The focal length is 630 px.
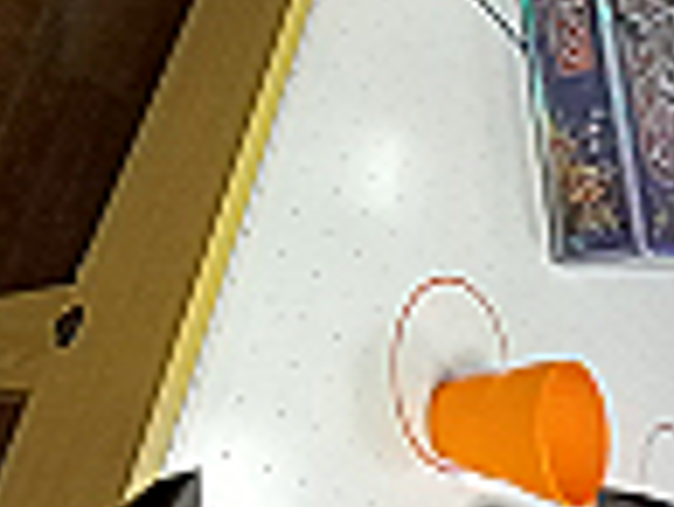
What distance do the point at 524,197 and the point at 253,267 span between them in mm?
288

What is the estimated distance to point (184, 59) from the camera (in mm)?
424

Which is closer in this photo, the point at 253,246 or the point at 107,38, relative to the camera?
the point at 253,246

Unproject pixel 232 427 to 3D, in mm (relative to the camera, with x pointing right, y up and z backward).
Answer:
(-50, -82, -297)

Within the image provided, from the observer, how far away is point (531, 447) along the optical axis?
0.34m

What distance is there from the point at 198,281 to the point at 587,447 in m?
0.26

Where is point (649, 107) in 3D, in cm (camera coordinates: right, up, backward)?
(25.6, 12.1, -53.9)

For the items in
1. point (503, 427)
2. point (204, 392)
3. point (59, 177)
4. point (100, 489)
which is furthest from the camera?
point (59, 177)

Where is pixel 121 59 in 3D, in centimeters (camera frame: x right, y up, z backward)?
(-39.7, 35.9, -111.8)

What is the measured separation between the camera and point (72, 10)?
106.2 cm

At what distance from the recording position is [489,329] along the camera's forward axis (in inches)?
18.16

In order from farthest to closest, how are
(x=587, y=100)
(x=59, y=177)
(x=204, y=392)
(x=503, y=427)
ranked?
(x=59, y=177) > (x=587, y=100) > (x=503, y=427) > (x=204, y=392)

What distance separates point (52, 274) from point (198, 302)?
0.82 metres

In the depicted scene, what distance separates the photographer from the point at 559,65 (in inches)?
20.99

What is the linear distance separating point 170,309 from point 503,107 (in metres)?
0.35

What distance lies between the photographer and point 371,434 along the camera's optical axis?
362 mm

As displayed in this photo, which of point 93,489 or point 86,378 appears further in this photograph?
point 86,378

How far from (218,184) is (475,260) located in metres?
0.23

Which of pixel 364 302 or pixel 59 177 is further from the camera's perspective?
pixel 59 177

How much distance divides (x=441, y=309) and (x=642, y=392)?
0.33 m

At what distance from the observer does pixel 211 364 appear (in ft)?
0.96

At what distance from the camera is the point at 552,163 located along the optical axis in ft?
1.75

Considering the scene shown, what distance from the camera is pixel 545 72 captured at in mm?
540
